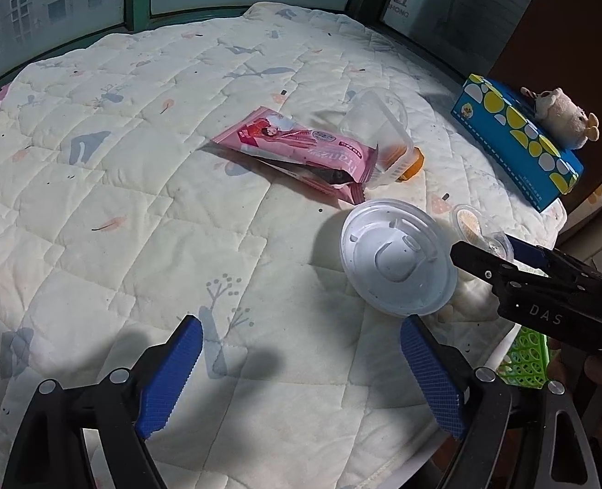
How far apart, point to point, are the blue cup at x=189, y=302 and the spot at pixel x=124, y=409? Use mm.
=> I'd need a view that shows the blue cup, and this one doesn't.
